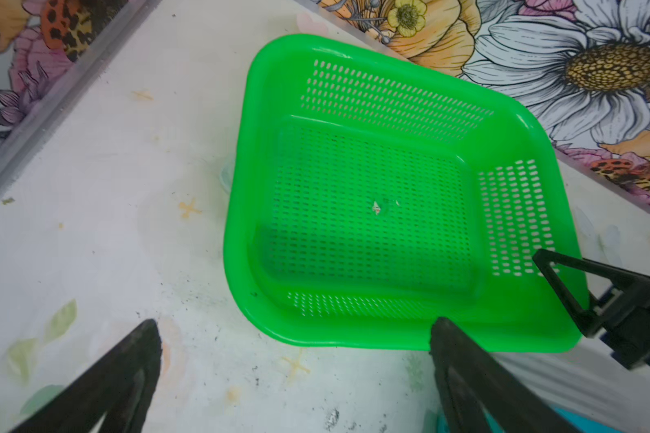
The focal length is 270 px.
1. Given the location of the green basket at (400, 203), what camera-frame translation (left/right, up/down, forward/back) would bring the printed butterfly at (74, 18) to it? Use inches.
15.5 right, 8.0 down, 2.0 forward
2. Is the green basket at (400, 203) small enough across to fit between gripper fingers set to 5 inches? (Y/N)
N
